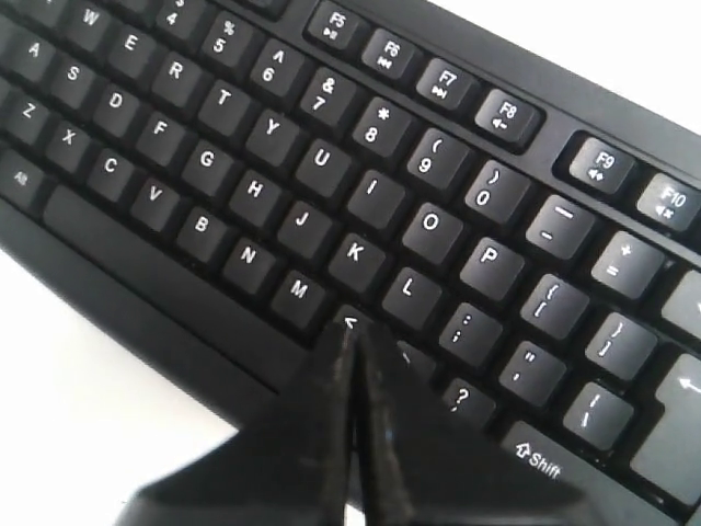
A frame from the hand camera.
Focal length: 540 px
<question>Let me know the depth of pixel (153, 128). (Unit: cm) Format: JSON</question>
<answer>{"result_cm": 17.6}</answer>
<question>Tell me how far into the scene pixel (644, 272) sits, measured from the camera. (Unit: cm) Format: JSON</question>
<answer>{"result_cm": 14.1}</answer>
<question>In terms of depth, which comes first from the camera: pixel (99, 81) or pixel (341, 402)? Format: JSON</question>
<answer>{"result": "pixel (341, 402)"}</answer>
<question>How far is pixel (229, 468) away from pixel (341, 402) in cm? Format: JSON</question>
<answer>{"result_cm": 2.5}</answer>
